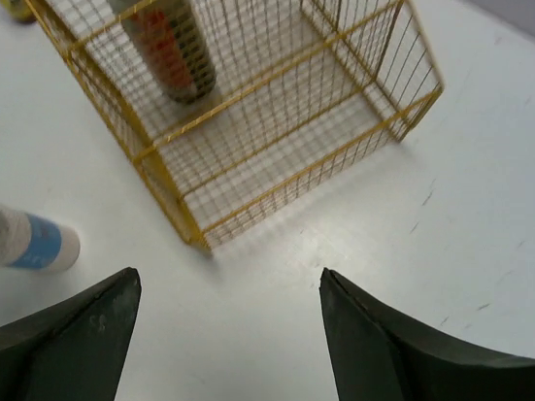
Q1. Sideways adjustment for the bottle at pixel (164, 32)?
A) 6.2 centimeters to the right
B) 6.2 centimeters to the left
A1. B

Q2. How far is the bottle at pixel (164, 32) in front of your fingers, counting only the direction they point?
A) 35.6 centimeters
B) 24.2 centimeters
A2. B

